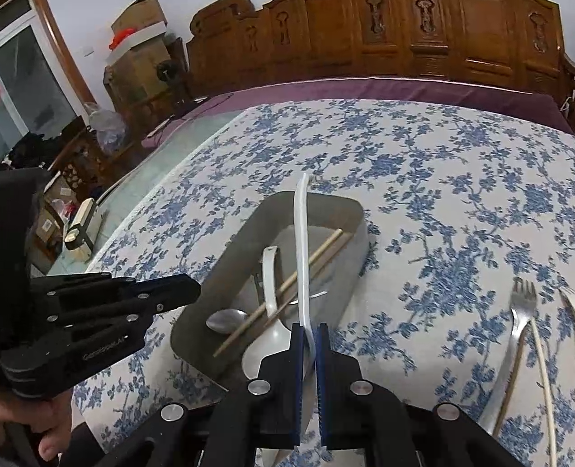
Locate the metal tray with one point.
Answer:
(358, 226)

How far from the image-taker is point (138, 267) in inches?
16.18

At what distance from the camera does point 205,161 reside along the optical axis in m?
0.598

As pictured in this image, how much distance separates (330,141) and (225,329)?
1.207ft

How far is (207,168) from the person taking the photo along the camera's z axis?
567 millimetres

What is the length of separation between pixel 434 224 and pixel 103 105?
7.597 feet

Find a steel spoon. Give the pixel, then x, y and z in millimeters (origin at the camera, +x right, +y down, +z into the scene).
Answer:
[226,319], at (-64, 87, 270)

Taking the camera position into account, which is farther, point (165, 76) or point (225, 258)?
point (165, 76)

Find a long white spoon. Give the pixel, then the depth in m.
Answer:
(302,249), 0.142 m

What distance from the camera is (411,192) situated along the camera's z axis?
13.08 inches

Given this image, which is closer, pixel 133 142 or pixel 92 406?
pixel 92 406

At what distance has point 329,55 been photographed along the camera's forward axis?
1.132m

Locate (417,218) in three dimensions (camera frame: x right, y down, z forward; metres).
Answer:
(0.150, -0.020, 0.300)

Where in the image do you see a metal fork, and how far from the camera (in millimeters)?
[519,316], 179 millimeters

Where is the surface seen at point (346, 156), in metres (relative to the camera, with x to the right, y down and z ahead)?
(0.093, -0.126, 0.431)

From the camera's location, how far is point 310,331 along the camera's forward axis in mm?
119

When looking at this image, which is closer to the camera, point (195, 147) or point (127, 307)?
point (127, 307)

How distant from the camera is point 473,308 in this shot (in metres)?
0.206

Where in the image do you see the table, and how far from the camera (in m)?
[468,185], 0.310 m

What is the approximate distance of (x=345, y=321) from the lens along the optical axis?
0.797 ft

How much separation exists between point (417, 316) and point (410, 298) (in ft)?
0.064

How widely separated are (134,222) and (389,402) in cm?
58.2
